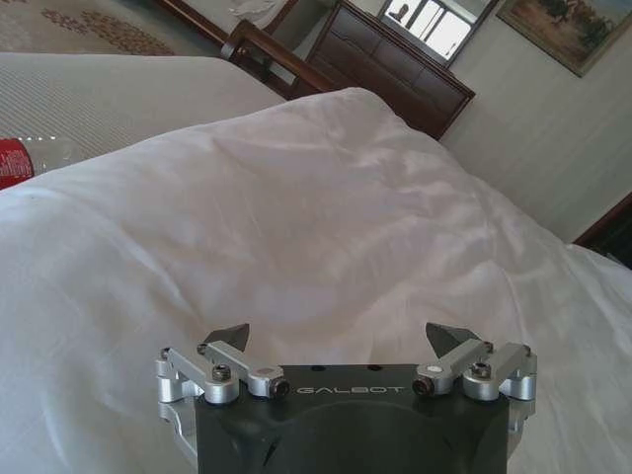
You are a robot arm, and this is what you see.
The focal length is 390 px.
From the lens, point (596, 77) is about 2.904 meters away.
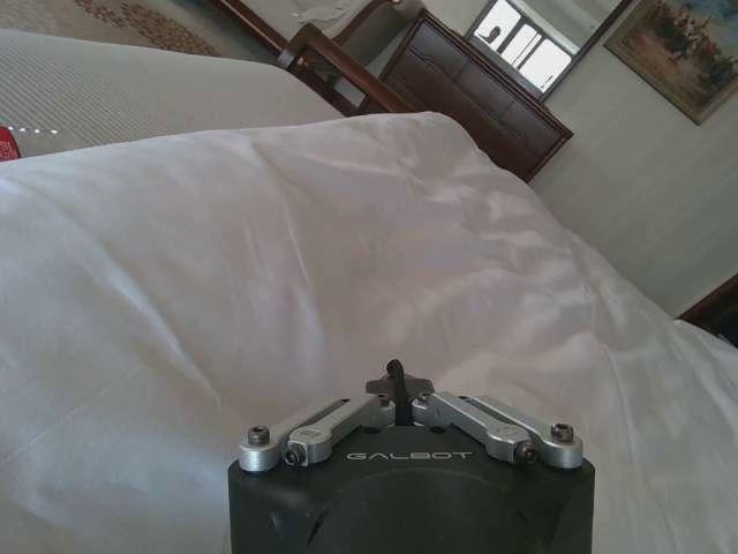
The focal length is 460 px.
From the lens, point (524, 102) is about 2.683 meters away.
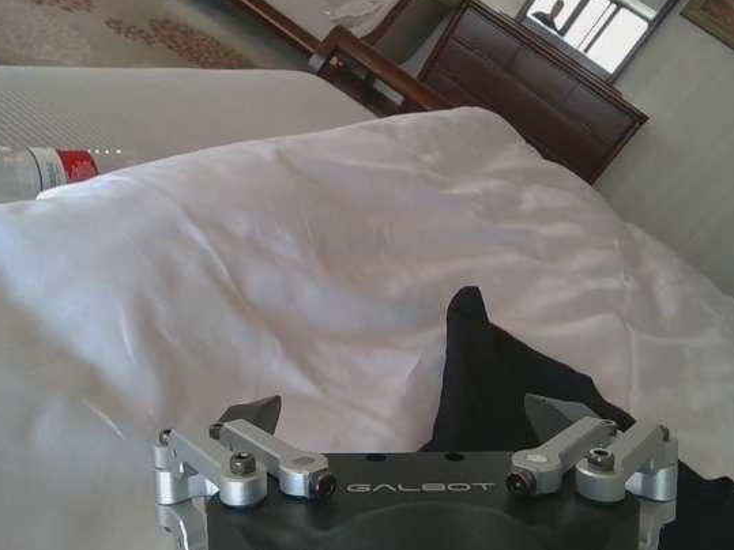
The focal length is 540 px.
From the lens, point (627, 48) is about 3.043 meters away.
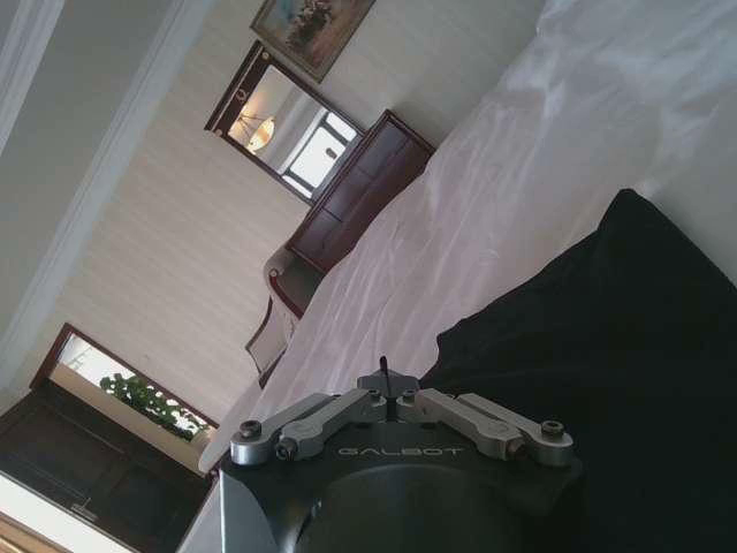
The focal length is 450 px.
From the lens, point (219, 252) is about 3.755 meters away.
